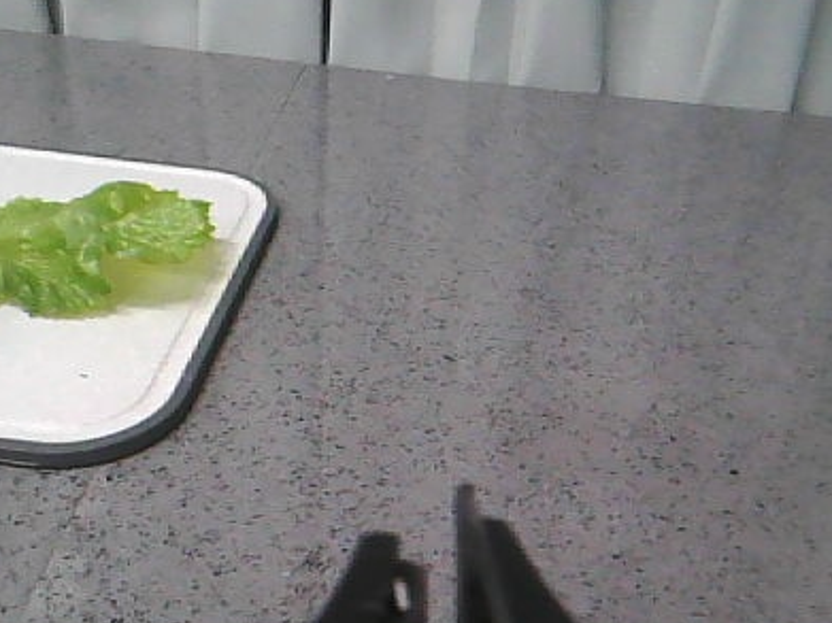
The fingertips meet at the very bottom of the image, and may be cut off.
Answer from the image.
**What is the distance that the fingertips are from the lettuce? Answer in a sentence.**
Measured at the fingertips, my distance to the lettuce is 38.6 cm.

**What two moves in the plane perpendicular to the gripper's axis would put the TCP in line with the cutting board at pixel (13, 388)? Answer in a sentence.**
It's 16.1 cm left and 9.6 cm down in the gripper's frame.

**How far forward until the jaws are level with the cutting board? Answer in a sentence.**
Along where the gripper points, the separation between its tips and the cutting board is 27.3 cm.

